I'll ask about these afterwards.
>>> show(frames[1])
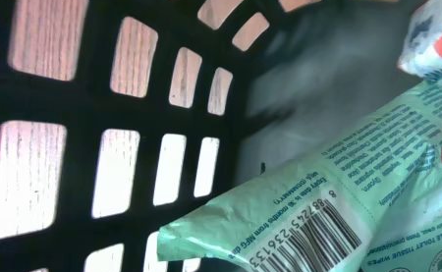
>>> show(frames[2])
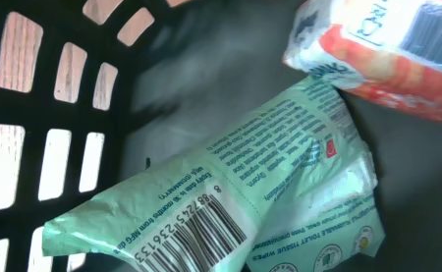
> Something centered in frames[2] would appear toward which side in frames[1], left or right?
right
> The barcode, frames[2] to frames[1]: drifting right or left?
right
